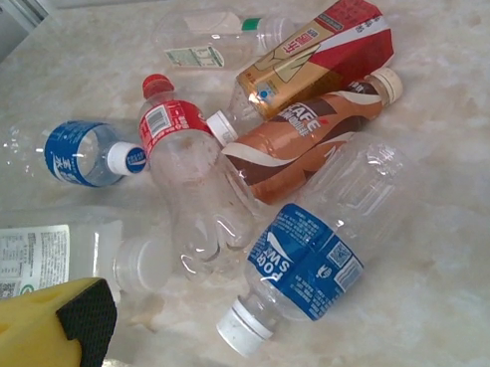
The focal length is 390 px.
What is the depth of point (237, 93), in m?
0.347
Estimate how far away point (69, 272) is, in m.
0.286
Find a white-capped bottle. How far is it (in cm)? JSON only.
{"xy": [315, 250], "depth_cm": 23.7}
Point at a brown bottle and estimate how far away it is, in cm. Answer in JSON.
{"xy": [279, 155], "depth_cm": 29.0}
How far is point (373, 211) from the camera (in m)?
0.269
